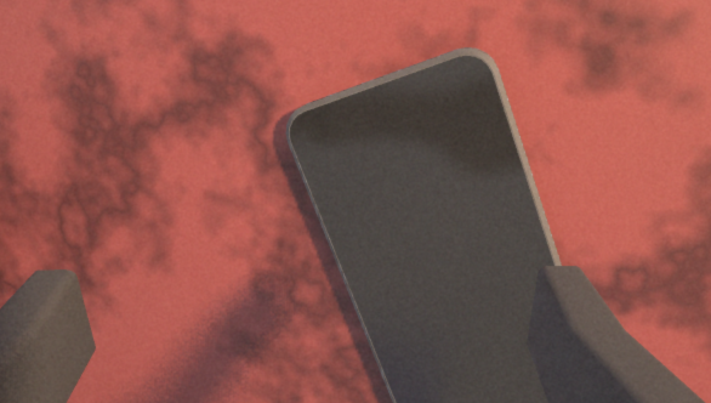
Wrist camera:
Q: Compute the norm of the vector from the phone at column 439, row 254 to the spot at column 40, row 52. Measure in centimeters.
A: The distance is about 17 cm.
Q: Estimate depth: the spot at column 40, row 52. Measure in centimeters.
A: Around 23 cm.
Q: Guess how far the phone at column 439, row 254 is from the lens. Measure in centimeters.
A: The phone at column 439, row 254 sits about 21 cm away.
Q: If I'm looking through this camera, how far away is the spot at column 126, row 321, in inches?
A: It's roughly 10 in from the lens.
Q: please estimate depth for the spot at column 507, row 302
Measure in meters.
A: Estimated at 0.21 m.
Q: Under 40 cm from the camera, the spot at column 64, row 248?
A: Yes
